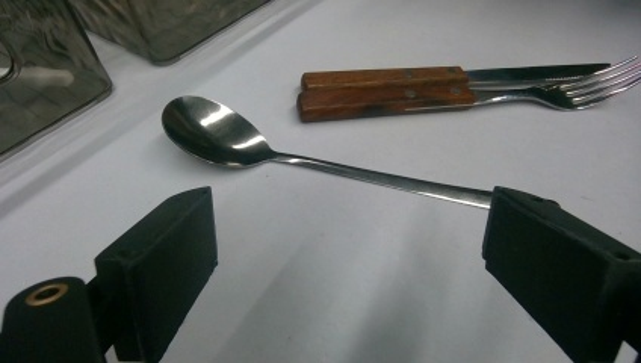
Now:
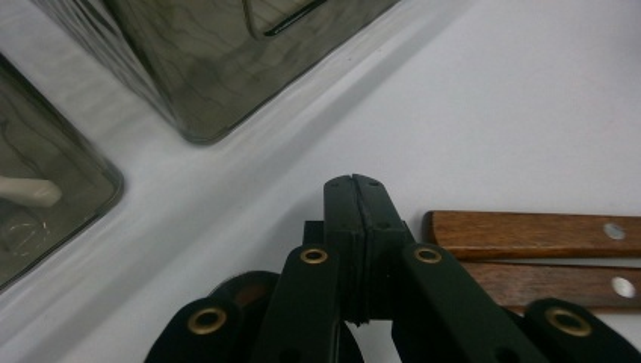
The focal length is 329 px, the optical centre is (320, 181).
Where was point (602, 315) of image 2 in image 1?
[407, 117]
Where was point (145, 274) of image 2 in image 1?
[130, 125]
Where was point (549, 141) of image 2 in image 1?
[384, 49]
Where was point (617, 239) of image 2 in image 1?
[409, 76]
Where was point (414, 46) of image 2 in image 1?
[301, 11]
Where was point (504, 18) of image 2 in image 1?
out of view
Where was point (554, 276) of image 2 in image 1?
[373, 93]
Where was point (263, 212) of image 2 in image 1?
[205, 92]
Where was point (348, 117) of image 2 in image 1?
[258, 46]
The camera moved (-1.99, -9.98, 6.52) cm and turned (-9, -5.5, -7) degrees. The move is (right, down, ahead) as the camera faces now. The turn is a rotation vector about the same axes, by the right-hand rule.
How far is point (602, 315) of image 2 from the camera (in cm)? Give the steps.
In image 1: (407, 117)
Lens distortion: small
With the camera's turn undone = (407, 117) rotated by (9, 5.5, 7) degrees = (457, 72)
Disparity in y = 72 - 315 = -243 px
Pixels from centre = 72 - 181 = -109 px
Depth = (focal length * move down - pixels from centre * move ahead) / disparity = (329 * (-9.98) - (-109) * 6.52) / (-243) = (-3283.42 - (-710.68)) / (-243) = -2572.74 / (-243) = 10.6 cm
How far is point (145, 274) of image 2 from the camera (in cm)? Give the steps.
In image 1: (130, 125)
Lens distortion: small
With the camera's turn undone = (130, 125) rotated by (9, 5.5, 7) degrees = (174, 53)
Disparity in y = 53 - 274 = -221 px
Pixels from centre = 53 - 181 = -128 px
Depth = (focal length * move down - pixels from centre * move ahead) / disparity = (329 * (-9.98) - (-128) * 6.52) / (-221) = (-3283.42 - (-834.56)) / (-221) = -2448.86 / (-221) = 11.1 cm
